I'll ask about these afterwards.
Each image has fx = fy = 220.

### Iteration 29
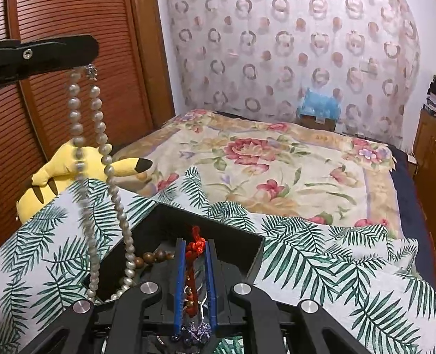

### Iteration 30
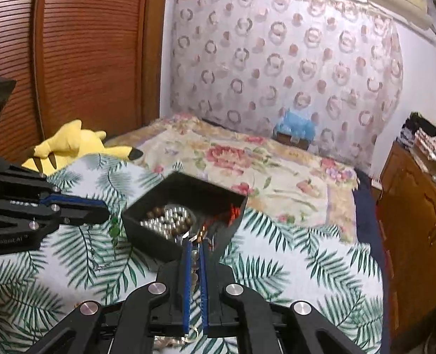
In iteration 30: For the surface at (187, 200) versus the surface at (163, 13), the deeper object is the surface at (163, 13).
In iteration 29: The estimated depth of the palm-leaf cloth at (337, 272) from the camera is 203 mm.
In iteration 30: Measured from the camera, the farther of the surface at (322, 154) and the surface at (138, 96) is the surface at (322, 154).
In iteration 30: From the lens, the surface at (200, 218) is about 342 mm away.
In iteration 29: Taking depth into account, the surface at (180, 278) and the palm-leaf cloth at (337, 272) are 205 mm apart.
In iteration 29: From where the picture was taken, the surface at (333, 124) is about 1548 mm away.
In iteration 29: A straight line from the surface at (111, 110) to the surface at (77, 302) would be 1189 mm long.
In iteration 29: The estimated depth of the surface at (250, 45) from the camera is 1661 mm.
